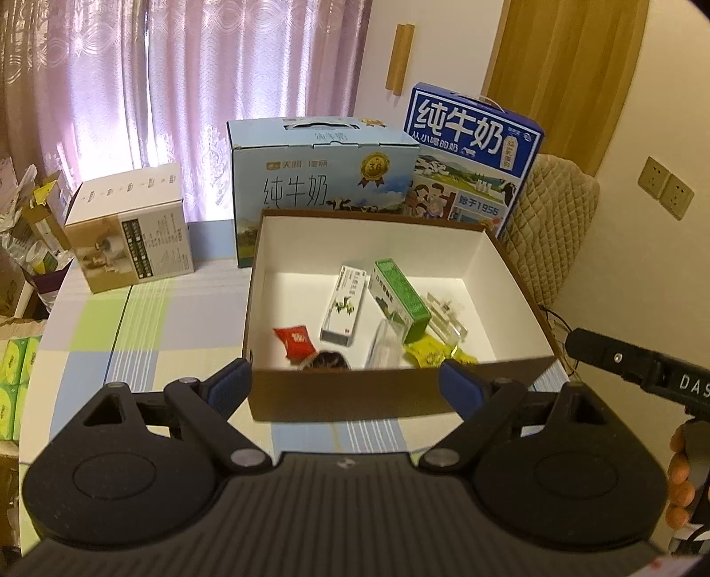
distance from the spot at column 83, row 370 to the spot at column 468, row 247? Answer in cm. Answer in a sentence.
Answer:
The spot at column 468, row 247 lies at a distance from the spot at column 83, row 370 of about 60.0 centimetres.
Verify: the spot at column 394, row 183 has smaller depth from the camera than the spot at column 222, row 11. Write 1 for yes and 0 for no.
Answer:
1
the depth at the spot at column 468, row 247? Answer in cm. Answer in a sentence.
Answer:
The spot at column 468, row 247 sits 50.7 centimetres from the camera.
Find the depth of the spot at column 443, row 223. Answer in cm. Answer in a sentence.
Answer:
From the look of it, the spot at column 443, row 223 is 47.4 centimetres from the camera.
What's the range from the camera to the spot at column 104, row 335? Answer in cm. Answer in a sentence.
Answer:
The spot at column 104, row 335 sits 36.9 centimetres from the camera.
